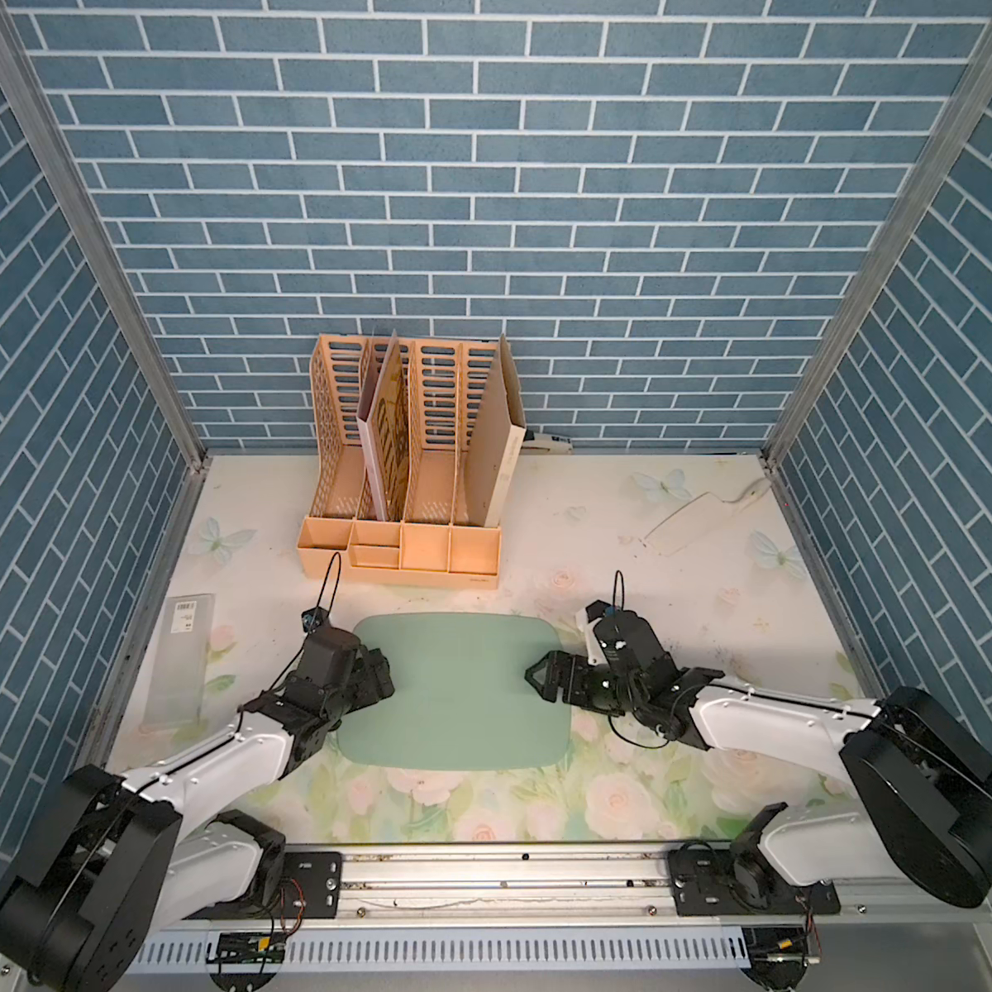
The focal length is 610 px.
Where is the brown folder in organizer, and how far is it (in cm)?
(385, 460), 95.6 cm
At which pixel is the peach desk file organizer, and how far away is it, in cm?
(409, 465), 106.1 cm
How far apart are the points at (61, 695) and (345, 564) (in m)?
0.437
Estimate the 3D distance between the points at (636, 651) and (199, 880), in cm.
49.1
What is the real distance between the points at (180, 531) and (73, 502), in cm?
26.7
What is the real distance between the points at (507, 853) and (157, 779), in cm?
49.0
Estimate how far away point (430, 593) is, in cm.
101.9
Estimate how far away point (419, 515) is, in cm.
113.2
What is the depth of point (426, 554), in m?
1.049
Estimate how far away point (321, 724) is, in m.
0.673
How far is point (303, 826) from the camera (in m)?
0.802
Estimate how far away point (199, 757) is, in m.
0.522
